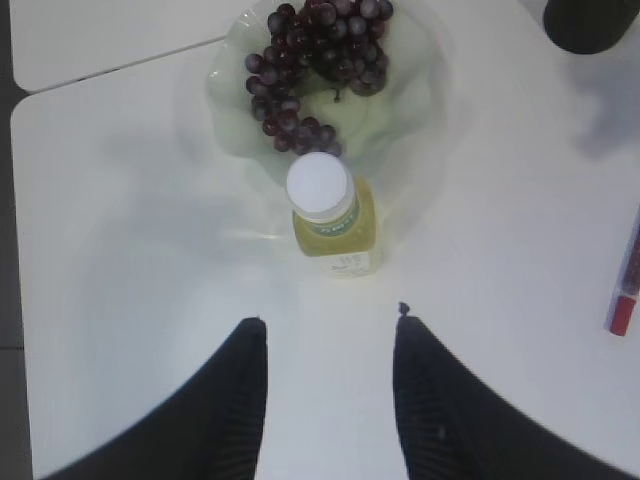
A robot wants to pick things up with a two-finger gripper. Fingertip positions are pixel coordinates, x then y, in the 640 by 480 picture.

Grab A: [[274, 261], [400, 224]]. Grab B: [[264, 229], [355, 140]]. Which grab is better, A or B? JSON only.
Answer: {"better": "B", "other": "slips"}

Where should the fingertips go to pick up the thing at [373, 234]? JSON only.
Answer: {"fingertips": [[283, 223], [368, 176]]}

